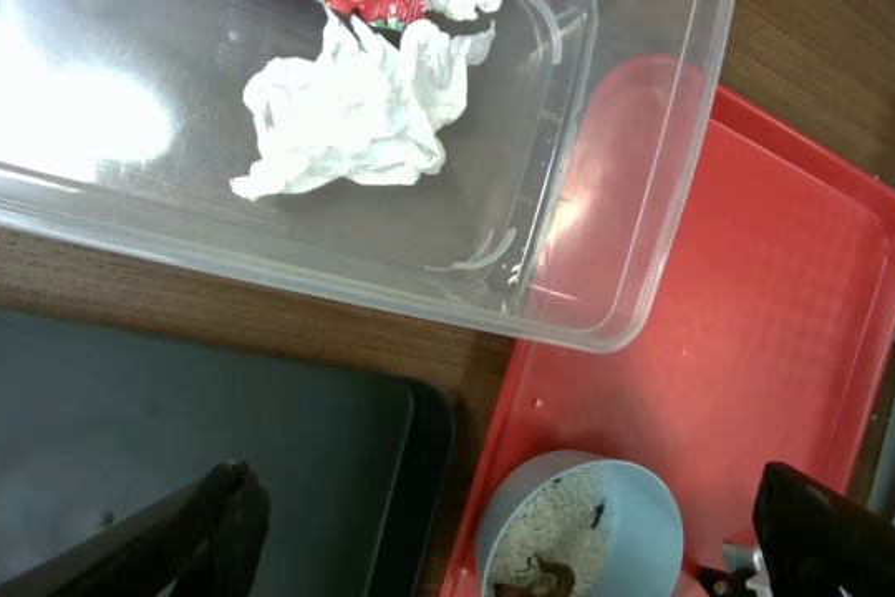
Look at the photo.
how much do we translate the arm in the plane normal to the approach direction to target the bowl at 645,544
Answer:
78 mm to the right, 197 mm down
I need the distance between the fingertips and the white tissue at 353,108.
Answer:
around 173 mm
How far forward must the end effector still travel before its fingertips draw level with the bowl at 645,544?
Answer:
around 150 mm
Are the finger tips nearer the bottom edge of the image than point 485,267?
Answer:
yes
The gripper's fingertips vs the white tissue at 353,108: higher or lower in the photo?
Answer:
lower
